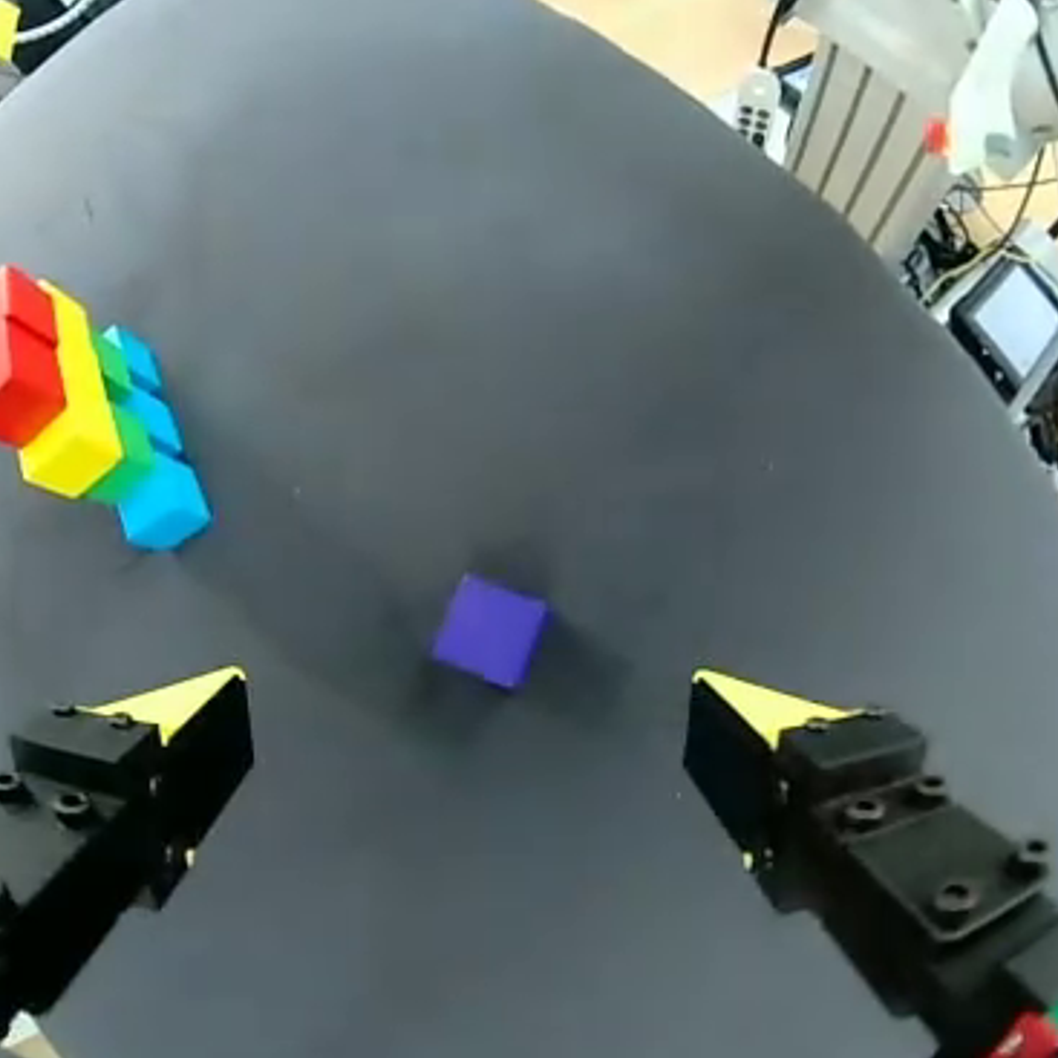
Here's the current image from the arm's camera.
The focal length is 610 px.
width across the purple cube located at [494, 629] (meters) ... 0.031
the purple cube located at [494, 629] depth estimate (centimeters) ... 19.5
